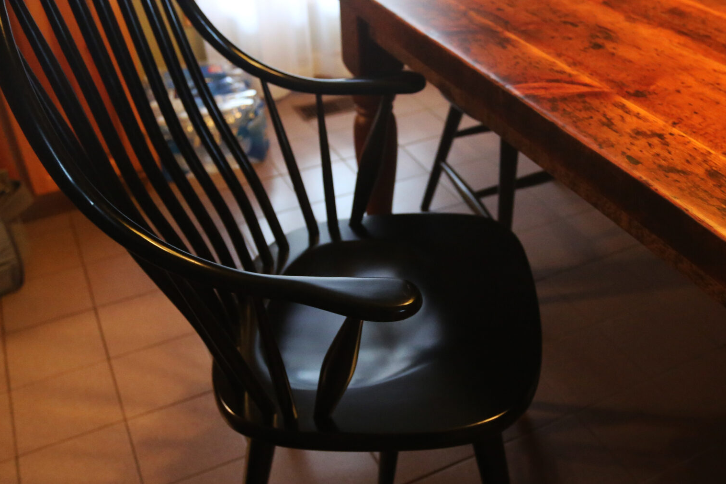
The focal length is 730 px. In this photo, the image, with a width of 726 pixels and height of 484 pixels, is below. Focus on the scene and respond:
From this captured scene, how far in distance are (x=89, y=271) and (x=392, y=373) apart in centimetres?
130

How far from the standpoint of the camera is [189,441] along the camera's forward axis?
149 cm

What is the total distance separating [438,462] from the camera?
4.59ft

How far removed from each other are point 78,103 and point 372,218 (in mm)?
499

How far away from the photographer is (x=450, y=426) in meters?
0.84

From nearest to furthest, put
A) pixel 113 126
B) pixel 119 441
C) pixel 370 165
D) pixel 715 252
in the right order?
pixel 715 252, pixel 113 126, pixel 370 165, pixel 119 441

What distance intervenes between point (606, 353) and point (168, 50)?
110 cm

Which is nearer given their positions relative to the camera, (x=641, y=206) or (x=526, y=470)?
(x=641, y=206)

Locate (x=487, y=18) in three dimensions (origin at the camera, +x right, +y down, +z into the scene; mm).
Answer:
(181, -323, 1040)

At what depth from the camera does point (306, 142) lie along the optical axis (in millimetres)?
2558

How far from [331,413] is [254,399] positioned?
9 centimetres

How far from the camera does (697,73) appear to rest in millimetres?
851

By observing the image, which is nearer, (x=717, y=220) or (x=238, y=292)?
(x=717, y=220)

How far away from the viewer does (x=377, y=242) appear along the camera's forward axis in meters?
1.18

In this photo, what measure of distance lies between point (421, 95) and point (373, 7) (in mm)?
1715

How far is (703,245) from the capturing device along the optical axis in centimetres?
60

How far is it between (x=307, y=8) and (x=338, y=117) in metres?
0.41

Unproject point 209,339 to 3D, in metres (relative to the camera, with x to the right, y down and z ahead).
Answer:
(-0.17, 0.11, 0.83)

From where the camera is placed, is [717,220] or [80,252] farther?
[80,252]

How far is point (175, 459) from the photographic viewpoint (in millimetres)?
1457

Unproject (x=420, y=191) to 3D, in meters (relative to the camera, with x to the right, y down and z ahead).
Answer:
(0.18, -0.16, 2.23)

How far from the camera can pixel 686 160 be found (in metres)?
0.69

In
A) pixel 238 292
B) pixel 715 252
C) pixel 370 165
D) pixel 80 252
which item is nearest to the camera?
pixel 715 252
